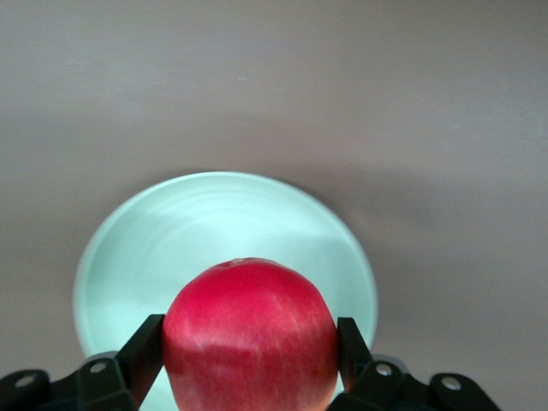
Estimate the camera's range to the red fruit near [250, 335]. Roughly 122 mm.
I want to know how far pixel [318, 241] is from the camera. Roughly 255 mm.
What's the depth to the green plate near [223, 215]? Roughly 253 mm.
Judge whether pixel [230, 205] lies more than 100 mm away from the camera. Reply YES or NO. YES.
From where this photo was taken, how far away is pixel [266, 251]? Roughly 260 mm.
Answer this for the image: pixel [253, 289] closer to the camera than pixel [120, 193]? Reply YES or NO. YES.
